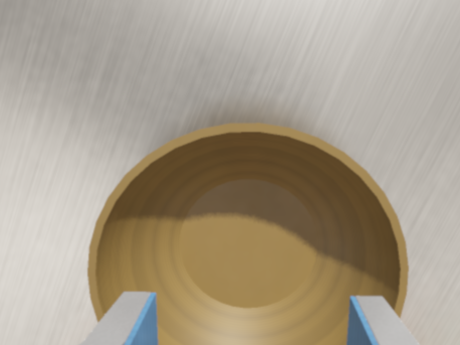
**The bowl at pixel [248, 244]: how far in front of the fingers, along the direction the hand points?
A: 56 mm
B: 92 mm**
A

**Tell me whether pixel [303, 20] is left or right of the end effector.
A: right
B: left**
A

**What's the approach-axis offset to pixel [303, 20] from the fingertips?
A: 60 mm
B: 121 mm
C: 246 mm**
A

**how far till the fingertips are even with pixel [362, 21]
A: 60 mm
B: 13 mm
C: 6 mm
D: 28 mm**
A

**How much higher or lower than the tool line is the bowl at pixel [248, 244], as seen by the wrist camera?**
up: 3 mm

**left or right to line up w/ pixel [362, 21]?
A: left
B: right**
B

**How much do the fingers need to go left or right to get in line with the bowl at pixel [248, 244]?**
left: 2 mm

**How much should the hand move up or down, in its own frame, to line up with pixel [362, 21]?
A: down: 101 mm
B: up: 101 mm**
B

